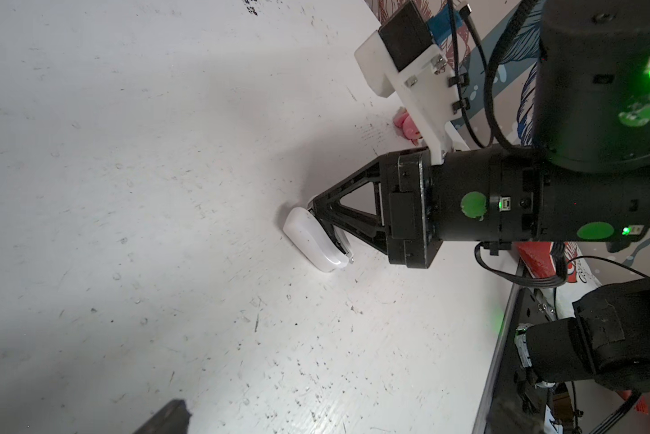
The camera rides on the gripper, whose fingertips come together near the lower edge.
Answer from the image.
> What's the distance from my viewpoint to the small white stapler?
25.1 centimeters.
> Left or right: where is the small white stapler relative to the jaws?
Left.
